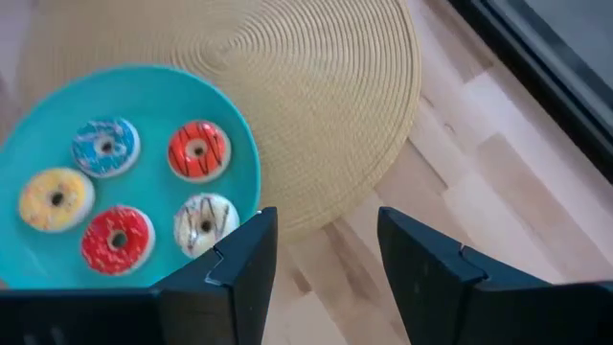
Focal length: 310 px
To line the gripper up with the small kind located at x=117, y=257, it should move 5.8 inches to the left and 3.2 inches down.
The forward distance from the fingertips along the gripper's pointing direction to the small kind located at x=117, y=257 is 3.7 inches.
